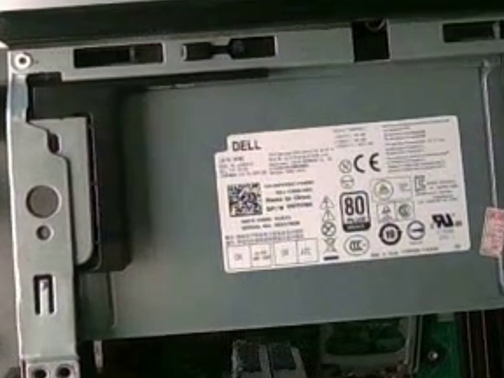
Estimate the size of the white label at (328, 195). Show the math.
Physical span ≈ 7.7 cm
Endpoints: (218, 205), (462, 184)
Span in the image = √((462 − 218)² + (205 − 184)²) = 245 px
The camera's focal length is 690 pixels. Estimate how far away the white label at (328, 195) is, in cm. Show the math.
Distance = focal length × physical span ÷ span in the image = 690 × 7.7 ÷ 245 = 21.7 cm
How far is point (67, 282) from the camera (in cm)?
19.9
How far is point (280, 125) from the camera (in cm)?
21.7
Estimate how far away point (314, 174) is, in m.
0.22
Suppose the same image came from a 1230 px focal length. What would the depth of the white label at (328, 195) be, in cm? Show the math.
Distance = focal length × physical span ÷ span in the image = 1230 × 7.7 ÷ 245 = 38.7 cm
